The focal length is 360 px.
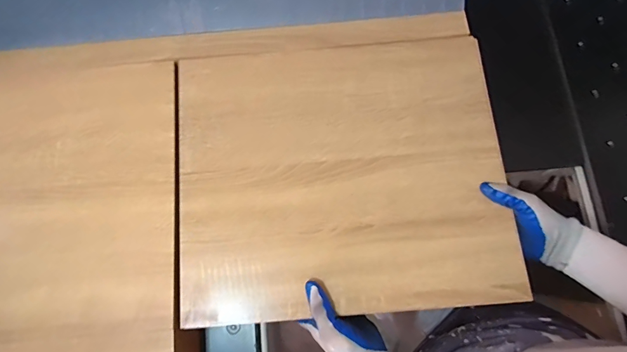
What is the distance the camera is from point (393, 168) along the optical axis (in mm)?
508

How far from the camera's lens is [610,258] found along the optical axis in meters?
0.452

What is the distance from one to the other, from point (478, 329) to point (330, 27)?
496 millimetres

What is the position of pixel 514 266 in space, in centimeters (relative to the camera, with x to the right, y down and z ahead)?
(26.2, 11.9, 47.9)

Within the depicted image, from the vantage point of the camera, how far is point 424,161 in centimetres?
51.2

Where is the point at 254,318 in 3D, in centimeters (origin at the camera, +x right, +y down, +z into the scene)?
(-7.7, 18.4, 46.0)

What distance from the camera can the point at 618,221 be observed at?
0.606 metres

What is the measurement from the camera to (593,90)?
0.669 m

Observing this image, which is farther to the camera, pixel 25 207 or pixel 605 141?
pixel 605 141

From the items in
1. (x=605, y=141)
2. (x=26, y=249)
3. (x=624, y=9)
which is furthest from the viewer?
(x=624, y=9)

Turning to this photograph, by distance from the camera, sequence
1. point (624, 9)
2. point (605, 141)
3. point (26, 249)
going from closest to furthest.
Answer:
point (26, 249), point (605, 141), point (624, 9)

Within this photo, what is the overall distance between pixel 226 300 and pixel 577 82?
0.705 metres

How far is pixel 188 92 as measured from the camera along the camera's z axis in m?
0.525

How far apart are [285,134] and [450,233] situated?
26.1cm

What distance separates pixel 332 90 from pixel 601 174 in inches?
18.95

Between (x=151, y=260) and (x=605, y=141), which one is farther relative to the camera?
(x=605, y=141)

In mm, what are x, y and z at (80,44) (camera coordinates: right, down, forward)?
(-347, -196, 533)

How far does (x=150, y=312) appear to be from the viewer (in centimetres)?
45.9

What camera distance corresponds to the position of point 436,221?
1.620 ft

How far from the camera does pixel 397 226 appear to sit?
0.490m

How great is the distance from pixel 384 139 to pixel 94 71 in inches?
17.11

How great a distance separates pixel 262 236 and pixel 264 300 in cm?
8.2
